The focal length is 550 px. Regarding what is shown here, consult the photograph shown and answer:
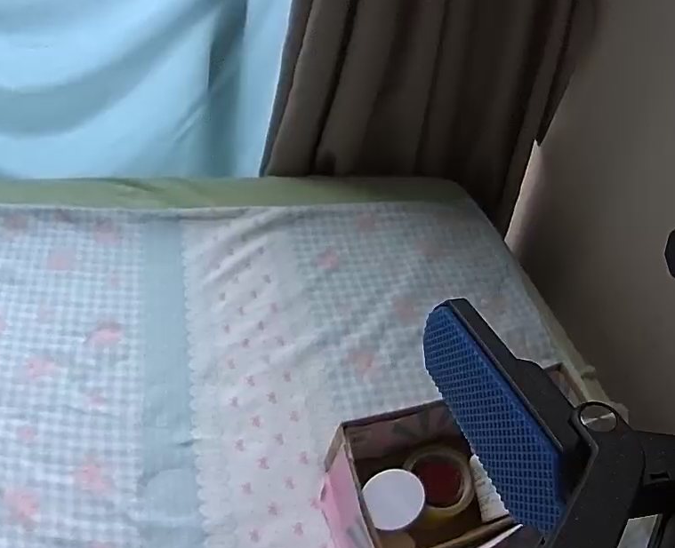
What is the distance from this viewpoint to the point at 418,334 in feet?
2.781

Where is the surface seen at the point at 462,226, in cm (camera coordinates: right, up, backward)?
(24.9, 8.6, -107.2)

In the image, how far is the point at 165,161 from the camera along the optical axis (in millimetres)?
1095

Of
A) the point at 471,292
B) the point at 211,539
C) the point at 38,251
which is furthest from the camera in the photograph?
the point at 471,292

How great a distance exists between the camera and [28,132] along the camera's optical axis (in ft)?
3.114

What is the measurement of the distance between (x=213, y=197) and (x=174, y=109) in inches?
8.42

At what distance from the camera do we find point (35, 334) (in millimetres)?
687

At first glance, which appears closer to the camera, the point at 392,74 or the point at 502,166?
the point at 392,74

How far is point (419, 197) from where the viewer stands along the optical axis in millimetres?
1116

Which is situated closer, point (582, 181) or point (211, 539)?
point (211, 539)

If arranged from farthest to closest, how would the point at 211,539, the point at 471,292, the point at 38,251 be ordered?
the point at 471,292
the point at 38,251
the point at 211,539

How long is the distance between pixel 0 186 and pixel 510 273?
970mm

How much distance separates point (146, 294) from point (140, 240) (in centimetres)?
12.9

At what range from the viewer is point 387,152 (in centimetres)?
102.9

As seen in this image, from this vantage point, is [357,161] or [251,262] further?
[357,161]

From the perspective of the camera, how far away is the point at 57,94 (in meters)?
0.920

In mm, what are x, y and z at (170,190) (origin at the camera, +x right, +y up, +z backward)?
(-310, 154, -978)

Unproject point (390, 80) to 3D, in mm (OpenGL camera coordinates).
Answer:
(103, 333, -924)

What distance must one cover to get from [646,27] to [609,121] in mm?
178

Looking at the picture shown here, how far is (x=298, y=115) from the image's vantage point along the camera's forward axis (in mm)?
917

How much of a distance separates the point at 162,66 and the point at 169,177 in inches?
8.75

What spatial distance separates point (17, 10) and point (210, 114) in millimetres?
443

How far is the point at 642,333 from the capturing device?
832 mm
